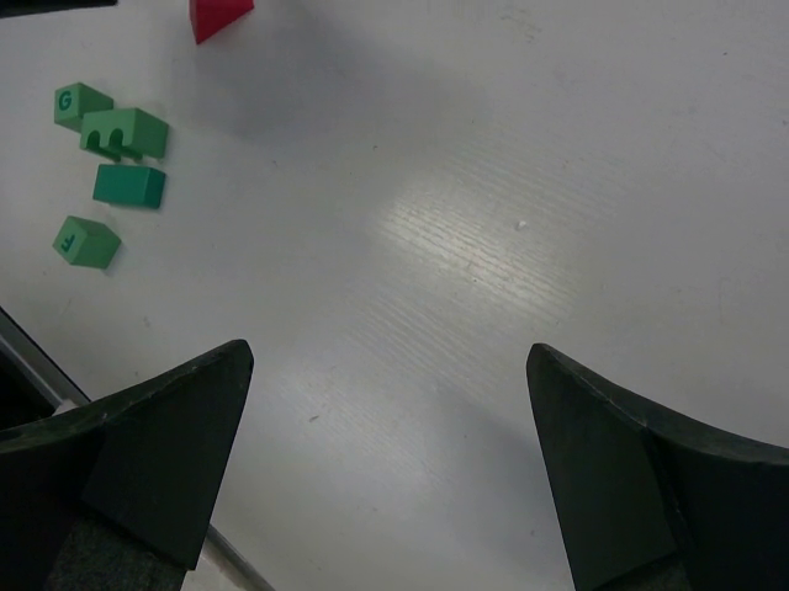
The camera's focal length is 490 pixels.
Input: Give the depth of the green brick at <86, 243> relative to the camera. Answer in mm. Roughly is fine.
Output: roughly 368 mm
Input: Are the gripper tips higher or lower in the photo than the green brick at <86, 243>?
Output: lower
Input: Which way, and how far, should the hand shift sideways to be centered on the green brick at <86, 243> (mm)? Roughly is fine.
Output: 240 mm to the left
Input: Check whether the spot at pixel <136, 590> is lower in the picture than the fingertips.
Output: yes
